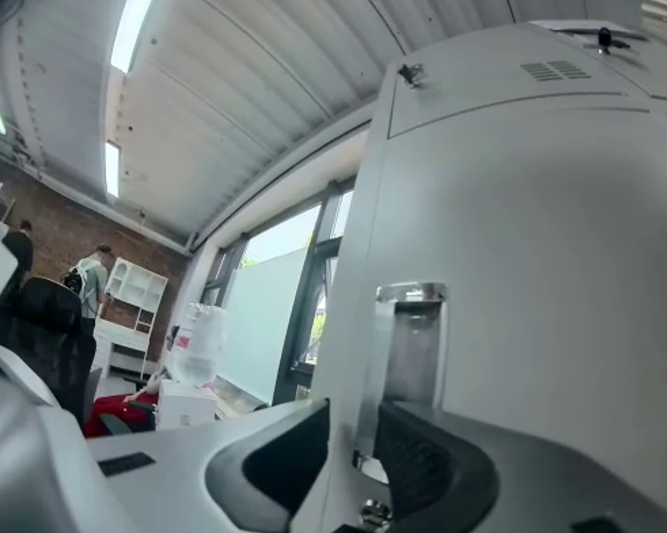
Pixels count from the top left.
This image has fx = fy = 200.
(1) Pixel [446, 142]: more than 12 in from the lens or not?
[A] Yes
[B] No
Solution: B
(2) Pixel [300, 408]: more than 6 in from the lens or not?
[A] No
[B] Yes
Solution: A
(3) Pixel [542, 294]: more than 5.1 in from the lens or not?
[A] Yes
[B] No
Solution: B
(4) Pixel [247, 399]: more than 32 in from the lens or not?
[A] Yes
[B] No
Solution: A
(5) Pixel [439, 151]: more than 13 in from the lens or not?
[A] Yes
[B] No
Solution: B
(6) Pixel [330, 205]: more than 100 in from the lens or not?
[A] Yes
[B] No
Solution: B
